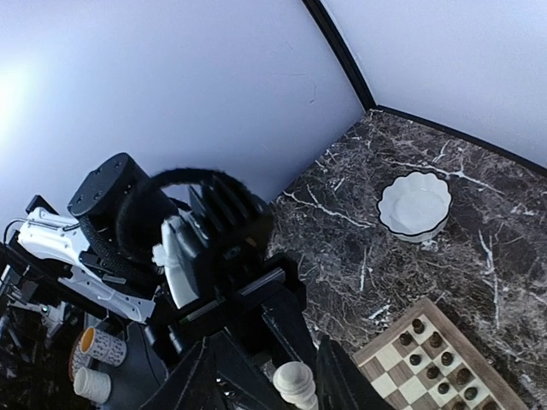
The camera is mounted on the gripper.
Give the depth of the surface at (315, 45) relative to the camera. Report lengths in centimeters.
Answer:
I'd say 68.2 cm.
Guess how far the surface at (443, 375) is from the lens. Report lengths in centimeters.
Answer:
Its depth is about 29.2 cm.
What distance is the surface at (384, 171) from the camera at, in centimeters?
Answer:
About 60.4 cm from the camera.
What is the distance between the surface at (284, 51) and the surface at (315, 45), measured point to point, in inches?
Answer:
My estimate is 3.8 in.
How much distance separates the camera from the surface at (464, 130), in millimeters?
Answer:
533 mm or so.
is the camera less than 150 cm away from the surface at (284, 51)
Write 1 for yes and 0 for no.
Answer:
1
